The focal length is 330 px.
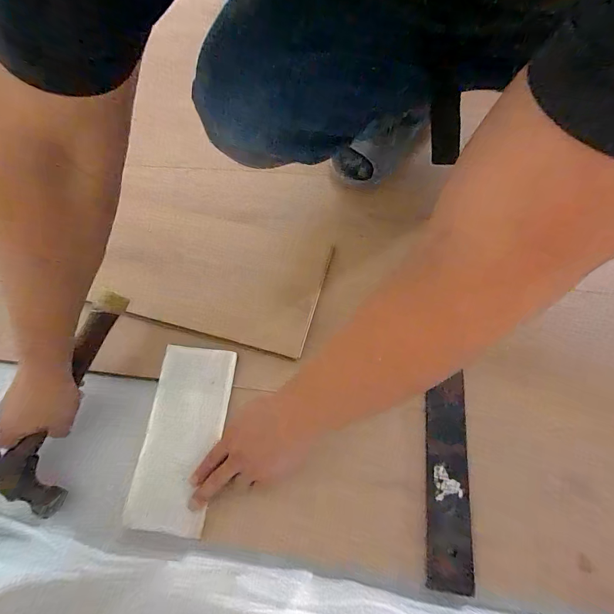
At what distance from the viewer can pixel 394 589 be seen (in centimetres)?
38.1

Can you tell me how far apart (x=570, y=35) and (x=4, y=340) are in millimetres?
1294

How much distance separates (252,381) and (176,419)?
0.377ft

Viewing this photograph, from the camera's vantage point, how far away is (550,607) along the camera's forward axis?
0.389m

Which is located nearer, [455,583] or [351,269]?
[455,583]

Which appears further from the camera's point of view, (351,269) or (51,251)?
(351,269)

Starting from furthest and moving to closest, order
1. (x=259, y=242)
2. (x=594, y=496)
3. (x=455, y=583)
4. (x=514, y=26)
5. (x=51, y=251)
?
(x=259, y=242)
(x=594, y=496)
(x=455, y=583)
(x=51, y=251)
(x=514, y=26)

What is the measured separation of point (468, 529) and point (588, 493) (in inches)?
7.13

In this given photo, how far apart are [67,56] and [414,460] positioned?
1.701 ft

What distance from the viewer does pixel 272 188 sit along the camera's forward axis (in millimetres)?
620

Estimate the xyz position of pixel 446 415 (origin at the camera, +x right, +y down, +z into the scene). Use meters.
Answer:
(0.185, 0.145, 0.442)

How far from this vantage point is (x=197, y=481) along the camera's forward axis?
0.423 meters

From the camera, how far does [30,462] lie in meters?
0.441

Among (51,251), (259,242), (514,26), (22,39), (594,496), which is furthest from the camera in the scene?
(259,242)

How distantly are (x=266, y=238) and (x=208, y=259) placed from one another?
0.369 ft

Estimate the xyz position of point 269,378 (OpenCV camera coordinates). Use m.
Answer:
(-0.058, 0.109, 0.506)

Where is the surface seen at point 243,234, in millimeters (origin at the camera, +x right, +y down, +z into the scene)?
(-116, -133, 608)

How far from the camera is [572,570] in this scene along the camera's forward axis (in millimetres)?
400

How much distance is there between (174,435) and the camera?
0.451 meters

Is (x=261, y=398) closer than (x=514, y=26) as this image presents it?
No

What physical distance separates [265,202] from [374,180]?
20.3cm

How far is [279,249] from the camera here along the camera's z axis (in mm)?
619

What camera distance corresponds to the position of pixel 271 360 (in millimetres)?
515
